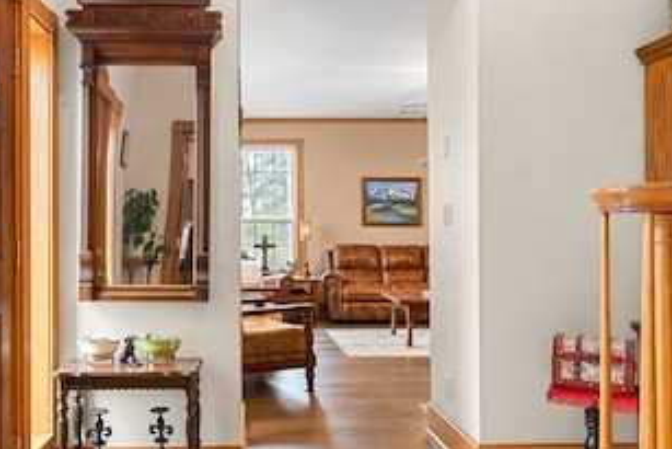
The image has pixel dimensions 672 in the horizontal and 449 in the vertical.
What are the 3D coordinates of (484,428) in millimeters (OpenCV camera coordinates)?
(652, 909, 3564)

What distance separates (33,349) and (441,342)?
6.90 feet

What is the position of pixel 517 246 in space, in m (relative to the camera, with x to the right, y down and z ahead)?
(0.80, 0.10, 3.59)

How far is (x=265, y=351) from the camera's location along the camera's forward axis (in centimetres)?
546

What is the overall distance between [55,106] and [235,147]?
80 cm

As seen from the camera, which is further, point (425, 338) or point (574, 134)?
point (425, 338)

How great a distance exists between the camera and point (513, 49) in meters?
3.61

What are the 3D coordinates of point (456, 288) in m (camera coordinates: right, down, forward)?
(0.58, 0.31, 3.91)

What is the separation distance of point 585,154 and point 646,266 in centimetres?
211

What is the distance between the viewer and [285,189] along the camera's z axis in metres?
10.2

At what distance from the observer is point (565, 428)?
3606mm

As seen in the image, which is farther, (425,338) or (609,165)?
(425,338)

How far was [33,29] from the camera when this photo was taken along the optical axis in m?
3.13

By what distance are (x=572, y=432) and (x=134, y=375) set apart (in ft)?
6.44

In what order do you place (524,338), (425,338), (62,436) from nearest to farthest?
(62,436) → (524,338) → (425,338)

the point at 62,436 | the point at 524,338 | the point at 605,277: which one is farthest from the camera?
the point at 524,338

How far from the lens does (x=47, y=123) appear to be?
323 cm

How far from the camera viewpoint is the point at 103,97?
10.9ft

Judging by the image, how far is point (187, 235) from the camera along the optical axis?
3.39 m

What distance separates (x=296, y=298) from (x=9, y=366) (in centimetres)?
496

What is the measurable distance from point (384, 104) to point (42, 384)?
6803 millimetres

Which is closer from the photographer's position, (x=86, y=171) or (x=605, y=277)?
(x=605, y=277)

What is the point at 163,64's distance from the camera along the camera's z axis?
336cm
